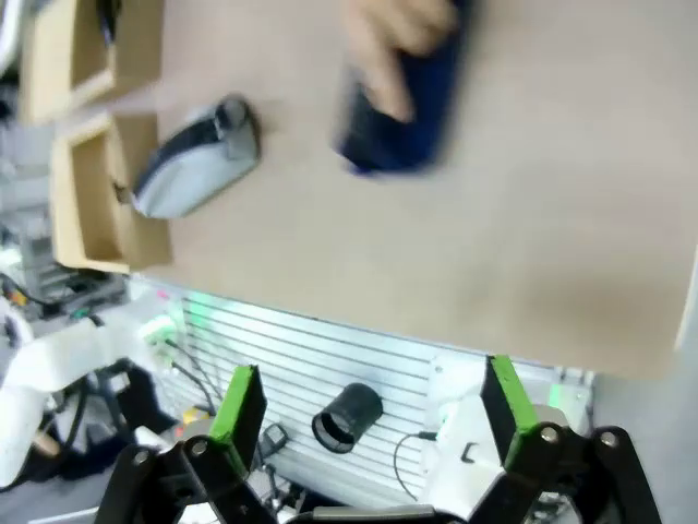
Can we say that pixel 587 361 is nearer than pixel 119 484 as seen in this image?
No

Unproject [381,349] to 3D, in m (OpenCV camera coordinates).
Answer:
(0.051, 0.125, 0.618)

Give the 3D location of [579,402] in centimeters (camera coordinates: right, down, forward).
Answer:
(31.6, 18.1, 46.1)

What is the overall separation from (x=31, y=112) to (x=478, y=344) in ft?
2.98

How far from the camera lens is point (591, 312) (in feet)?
1.05

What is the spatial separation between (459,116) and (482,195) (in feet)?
0.25

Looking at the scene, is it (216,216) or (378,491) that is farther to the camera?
(378,491)

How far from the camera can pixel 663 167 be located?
25.5 centimetres

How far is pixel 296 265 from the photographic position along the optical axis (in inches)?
18.92

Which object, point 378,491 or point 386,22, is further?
point 378,491

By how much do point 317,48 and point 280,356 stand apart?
1.791 feet

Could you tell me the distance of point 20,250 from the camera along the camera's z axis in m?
1.63

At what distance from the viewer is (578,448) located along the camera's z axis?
8.5 centimetres

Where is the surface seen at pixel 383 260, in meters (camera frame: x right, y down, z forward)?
(0.037, -0.011, 0.419)

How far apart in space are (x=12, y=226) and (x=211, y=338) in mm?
1829

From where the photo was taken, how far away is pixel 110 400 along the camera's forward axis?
1.97 metres

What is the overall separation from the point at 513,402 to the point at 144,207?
52.9 centimetres

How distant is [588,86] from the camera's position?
0.27m

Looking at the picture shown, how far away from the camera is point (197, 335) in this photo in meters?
0.86

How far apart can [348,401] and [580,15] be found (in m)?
0.60

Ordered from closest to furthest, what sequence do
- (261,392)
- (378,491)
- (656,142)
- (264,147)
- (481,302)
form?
1. (261,392)
2. (656,142)
3. (481,302)
4. (264,147)
5. (378,491)

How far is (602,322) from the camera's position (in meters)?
0.32

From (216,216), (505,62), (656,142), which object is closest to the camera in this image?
(656,142)
